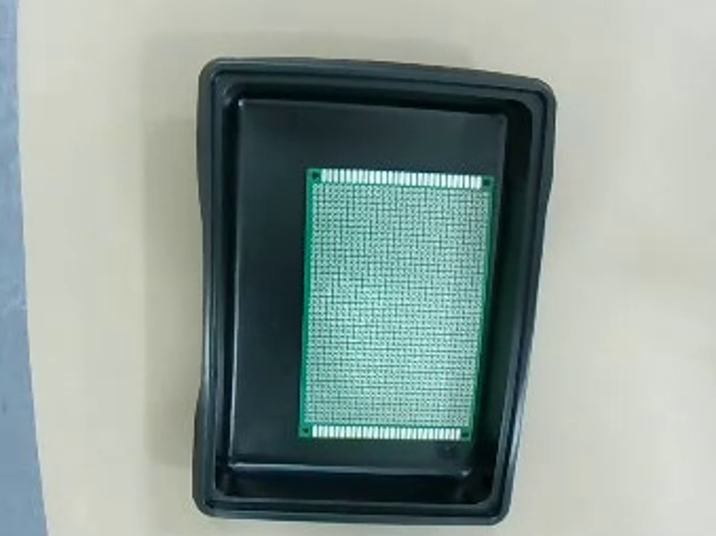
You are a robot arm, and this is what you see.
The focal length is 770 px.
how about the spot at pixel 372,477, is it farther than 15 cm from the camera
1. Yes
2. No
1
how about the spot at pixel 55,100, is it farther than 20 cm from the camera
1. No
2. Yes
2
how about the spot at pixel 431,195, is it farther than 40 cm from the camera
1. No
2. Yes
1
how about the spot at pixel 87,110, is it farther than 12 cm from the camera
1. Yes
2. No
1
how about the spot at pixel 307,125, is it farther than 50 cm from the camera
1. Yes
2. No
2
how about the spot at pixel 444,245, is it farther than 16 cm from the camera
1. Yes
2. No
1
